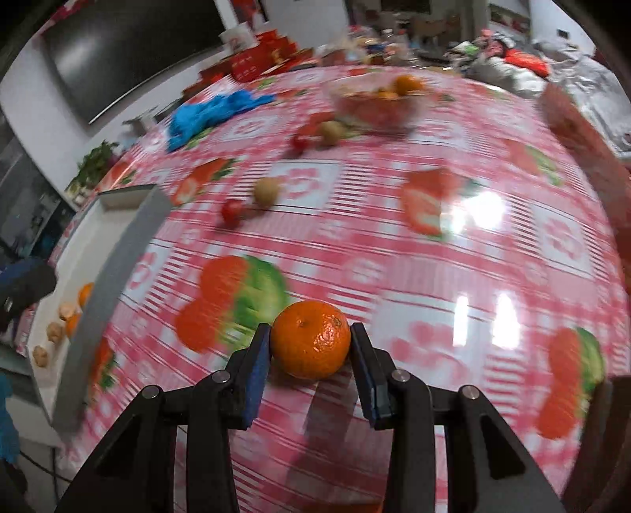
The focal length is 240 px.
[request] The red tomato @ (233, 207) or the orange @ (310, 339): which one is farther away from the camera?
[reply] the red tomato
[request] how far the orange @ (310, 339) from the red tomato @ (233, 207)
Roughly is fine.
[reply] 5 inches
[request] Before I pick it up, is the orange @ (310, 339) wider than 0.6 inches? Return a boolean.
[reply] true
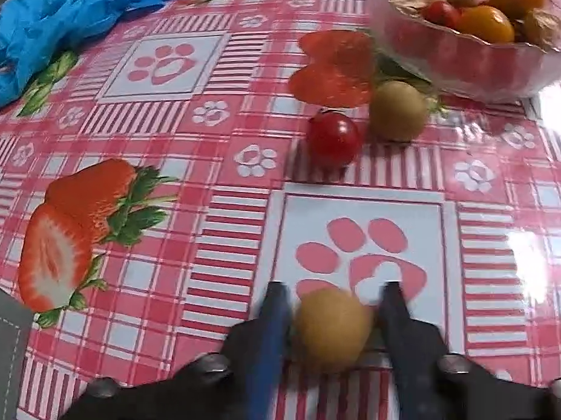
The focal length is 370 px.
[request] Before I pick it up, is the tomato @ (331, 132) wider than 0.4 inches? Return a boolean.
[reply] true
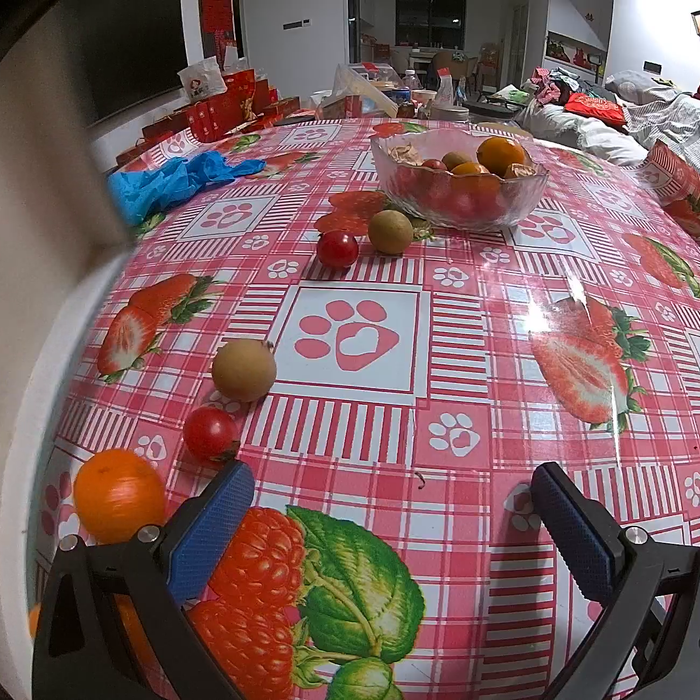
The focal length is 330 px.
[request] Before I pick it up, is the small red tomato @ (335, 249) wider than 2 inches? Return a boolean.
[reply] false
